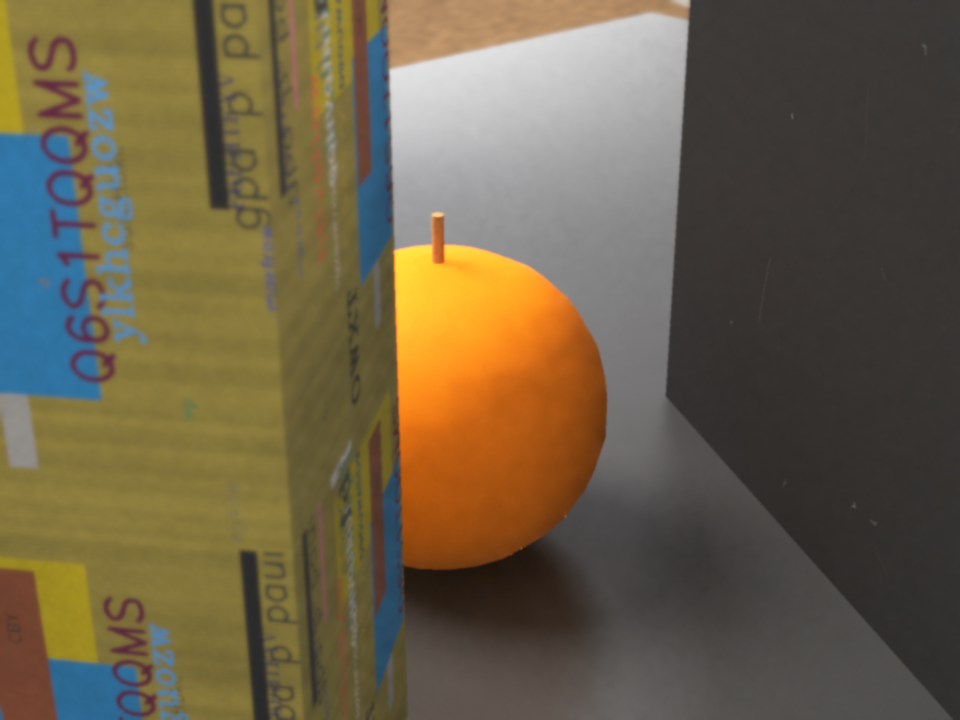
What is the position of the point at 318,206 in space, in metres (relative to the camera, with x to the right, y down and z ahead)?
(-0.019, -0.018, 0.167)

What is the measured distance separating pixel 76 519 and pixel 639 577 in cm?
16.3

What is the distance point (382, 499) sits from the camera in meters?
0.215

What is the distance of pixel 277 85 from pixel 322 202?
0.076 ft

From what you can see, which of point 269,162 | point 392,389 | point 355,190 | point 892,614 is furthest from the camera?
point 892,614

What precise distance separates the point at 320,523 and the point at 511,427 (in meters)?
0.101

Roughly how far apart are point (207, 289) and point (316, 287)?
0.060 feet

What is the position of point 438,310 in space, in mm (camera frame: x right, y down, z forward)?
(-8, -10, 280)

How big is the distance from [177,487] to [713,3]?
208mm

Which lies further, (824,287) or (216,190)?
(824,287)

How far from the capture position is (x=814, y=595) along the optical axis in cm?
30.1

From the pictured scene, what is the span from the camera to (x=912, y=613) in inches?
10.82

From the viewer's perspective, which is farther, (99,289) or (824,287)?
(824,287)

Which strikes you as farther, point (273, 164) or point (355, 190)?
point (355, 190)

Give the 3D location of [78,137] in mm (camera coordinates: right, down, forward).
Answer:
(-41, -23, 148)

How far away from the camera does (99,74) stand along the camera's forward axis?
14.5cm

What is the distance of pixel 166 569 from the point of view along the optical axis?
17.0 cm

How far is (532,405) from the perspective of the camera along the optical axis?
0.277m

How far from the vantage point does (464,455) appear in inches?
10.79

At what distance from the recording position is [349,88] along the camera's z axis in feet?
0.584

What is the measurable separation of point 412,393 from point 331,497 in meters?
0.091

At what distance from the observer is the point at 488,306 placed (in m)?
0.282

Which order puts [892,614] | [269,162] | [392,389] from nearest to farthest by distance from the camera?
[269,162] < [392,389] < [892,614]
